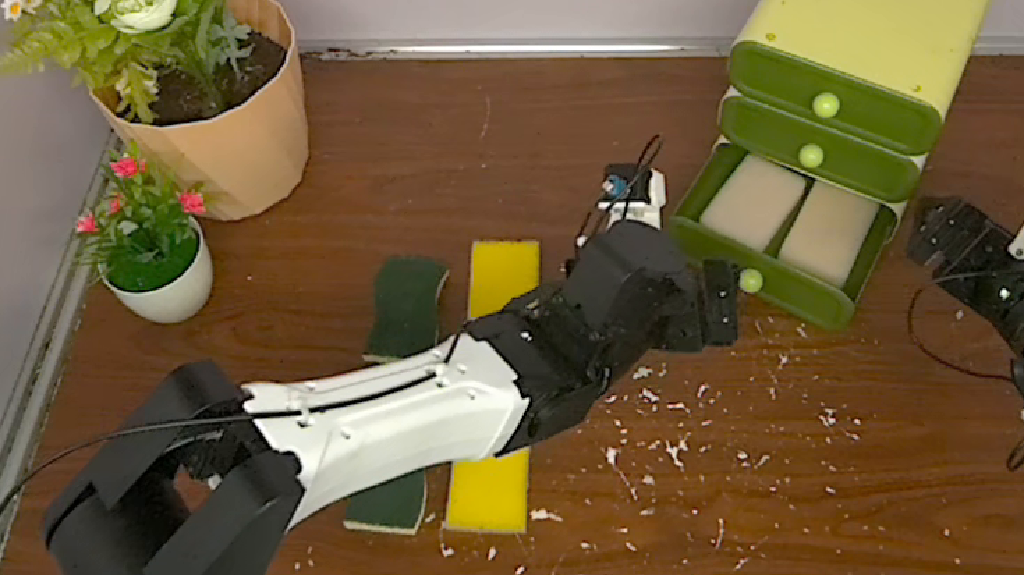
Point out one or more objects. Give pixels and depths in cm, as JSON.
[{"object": "middle green drawer", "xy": [766, 128], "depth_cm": 97.4}, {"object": "top green drawer", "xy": [812, 89], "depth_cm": 92.5}, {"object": "small white flower pot", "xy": [181, 298], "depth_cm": 94.9}, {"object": "pink flowers small plant", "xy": [146, 231], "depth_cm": 95.5}, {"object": "white flowers green plant", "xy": [142, 6], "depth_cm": 84.3}]
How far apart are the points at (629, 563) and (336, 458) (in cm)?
43.9
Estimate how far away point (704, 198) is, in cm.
106.5
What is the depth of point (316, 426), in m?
0.504
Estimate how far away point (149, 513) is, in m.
0.490
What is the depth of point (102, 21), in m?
0.852
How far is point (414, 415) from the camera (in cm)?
55.1
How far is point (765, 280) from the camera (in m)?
0.978
